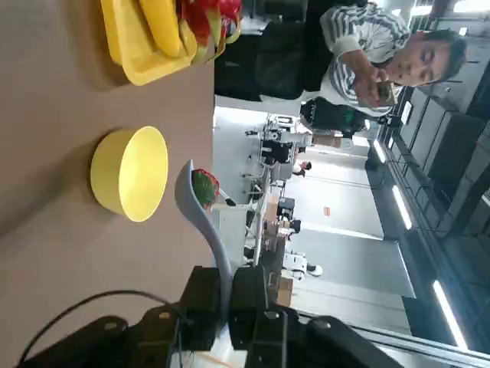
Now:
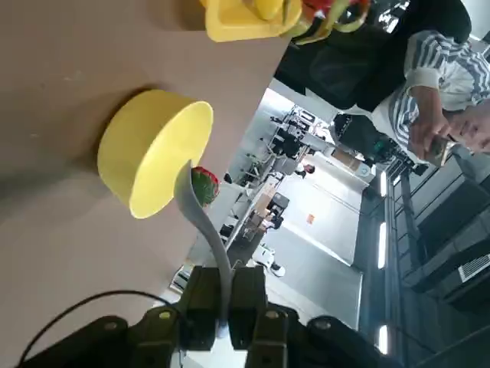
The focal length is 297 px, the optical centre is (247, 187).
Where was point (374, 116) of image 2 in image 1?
[323, 92]
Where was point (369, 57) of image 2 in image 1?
[298, 48]
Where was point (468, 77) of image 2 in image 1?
[383, 29]
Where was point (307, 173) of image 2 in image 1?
[305, 170]
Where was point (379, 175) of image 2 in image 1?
[372, 144]
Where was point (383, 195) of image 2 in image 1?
[384, 161]
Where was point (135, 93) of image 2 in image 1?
[101, 139]
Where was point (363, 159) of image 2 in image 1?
[341, 134]
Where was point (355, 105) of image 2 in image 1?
[304, 91]
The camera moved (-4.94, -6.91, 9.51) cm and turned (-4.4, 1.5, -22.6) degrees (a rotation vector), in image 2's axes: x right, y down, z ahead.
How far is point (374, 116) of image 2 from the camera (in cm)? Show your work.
Same point in image 1: (323, 92)
Lens distortion: small
Without the rotation = (323, 92) rotated by (4.4, -1.5, 22.6) degrees = (352, 104)
Parallax in x = 352 - 374 = -22 px
Pixels from centre = 352 - 247 = 105 px
Depth = (focal length * move right - pixels from centre * move ahead) / parallax = (297 * (-4.94) - 105 * 9.51) / (-22) = (-1467.18 - 998.55) / (-22) = -2465.73 / (-22) = 112.1 cm
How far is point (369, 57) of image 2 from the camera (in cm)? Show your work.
Same point in image 1: (298, 48)
Lens distortion: small
Without the rotation = (298, 48) rotated by (4.4, -1.5, 22.6) degrees = (347, 51)
Parallax in x = 347 - 369 = -22 px
Pixels from centre = 347 - 247 = 100 px
Depth = (focal length * move right - pixels from centre * move ahead) / parallax = (297 * (-4.94) - 100 * 9.51) / (-22) = (-1467.18 - 951) / (-22) = -2418.18 / (-22) = 109.9 cm
